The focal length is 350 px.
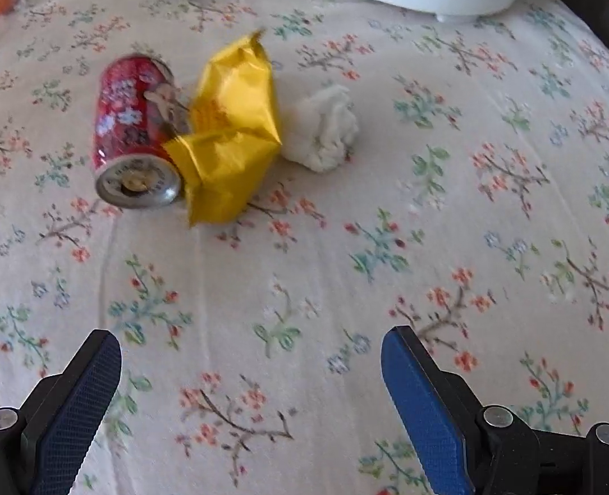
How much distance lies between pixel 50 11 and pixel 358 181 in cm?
38.5

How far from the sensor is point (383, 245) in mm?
209

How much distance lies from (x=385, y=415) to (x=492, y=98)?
0.731 ft

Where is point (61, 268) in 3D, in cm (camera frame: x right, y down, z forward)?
(-13.9, 1.4, 20.2)

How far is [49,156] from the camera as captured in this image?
23.5 cm

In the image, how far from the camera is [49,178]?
8.93 inches

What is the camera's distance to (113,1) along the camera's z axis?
0.314 m

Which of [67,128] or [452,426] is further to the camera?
[67,128]

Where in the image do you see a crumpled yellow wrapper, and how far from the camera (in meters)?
(234, 137), 0.188 meters

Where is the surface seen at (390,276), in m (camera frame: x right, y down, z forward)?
(0.044, 0.015, 0.201)

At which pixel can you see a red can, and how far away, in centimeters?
[133,132], 18.4 centimeters

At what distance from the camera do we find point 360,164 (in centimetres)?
23.0

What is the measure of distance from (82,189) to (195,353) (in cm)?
12.9

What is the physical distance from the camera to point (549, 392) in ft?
0.566

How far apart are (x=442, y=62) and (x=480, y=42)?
2.14 inches

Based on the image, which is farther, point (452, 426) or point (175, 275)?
point (175, 275)

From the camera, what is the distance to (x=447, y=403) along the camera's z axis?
0.080 m

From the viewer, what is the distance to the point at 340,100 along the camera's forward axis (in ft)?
0.693

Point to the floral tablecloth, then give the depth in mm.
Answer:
(310, 289), 199 mm

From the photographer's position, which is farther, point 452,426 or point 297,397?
point 297,397
